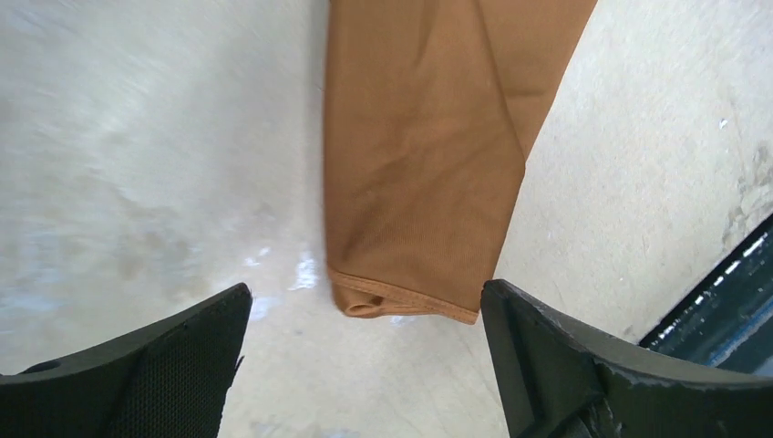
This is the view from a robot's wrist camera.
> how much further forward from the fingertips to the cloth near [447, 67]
4 in
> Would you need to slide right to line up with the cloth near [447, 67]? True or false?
true
